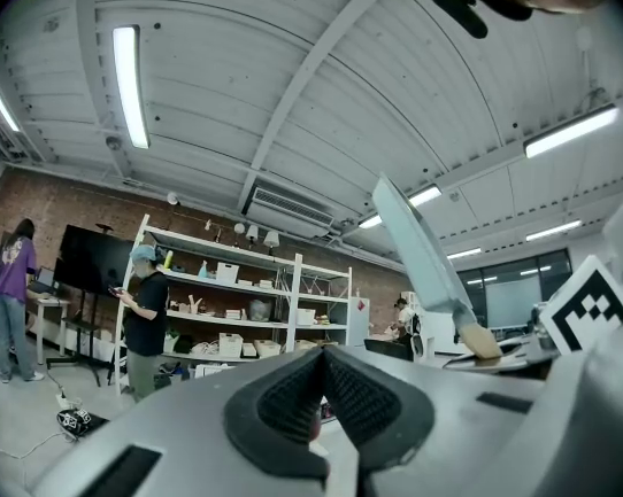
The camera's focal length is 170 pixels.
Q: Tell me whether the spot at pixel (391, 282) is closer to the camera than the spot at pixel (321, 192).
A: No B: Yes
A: A
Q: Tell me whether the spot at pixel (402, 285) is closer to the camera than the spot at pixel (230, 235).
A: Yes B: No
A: B
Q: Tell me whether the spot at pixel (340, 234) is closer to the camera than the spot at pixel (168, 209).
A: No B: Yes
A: A
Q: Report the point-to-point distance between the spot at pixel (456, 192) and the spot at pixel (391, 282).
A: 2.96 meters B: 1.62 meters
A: A
